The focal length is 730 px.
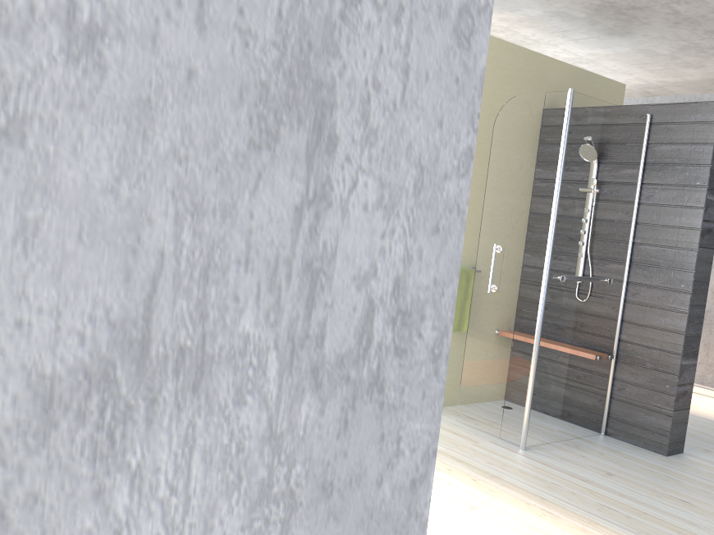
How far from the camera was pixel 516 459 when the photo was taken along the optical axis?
4047mm

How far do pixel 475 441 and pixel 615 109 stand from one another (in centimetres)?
213

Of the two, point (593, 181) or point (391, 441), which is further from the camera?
point (593, 181)

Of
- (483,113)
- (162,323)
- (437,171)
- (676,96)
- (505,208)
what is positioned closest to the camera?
(162,323)

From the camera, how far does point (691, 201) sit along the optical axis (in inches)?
172

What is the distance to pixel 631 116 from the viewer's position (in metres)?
4.45

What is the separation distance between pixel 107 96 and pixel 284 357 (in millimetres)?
100

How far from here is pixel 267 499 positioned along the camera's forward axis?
247mm

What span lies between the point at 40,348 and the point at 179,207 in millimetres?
54

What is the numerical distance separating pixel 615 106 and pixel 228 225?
4500mm

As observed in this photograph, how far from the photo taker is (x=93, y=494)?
0.68 feet

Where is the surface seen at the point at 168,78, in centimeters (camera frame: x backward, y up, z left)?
(-21, 5, 5)

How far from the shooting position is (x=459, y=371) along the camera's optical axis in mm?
5052

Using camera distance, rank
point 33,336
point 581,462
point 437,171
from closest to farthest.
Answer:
point 33,336 < point 437,171 < point 581,462

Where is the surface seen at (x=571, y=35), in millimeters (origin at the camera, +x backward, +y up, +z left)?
(-5525, 1755, -1624)

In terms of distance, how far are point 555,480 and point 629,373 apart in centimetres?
120

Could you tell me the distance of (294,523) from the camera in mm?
256

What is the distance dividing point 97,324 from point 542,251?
4.12 metres

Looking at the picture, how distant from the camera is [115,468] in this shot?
212mm

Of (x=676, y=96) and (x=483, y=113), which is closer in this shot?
(x=483, y=113)

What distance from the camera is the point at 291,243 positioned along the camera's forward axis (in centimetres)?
24

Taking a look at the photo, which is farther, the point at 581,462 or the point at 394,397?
the point at 581,462

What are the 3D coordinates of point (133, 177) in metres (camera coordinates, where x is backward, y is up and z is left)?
(-0.20, 0.03, 0.06)
